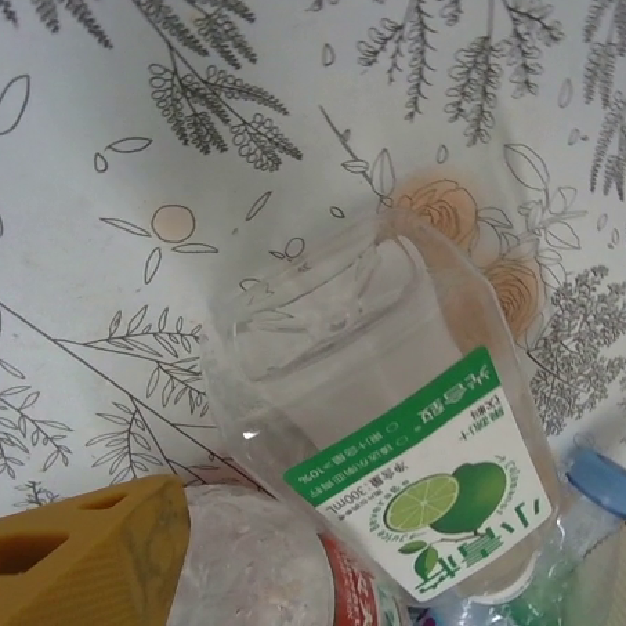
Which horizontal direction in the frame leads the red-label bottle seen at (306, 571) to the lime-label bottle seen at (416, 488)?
Right.
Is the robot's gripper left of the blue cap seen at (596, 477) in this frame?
Yes.
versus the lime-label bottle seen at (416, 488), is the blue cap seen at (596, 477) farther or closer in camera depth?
Farther.
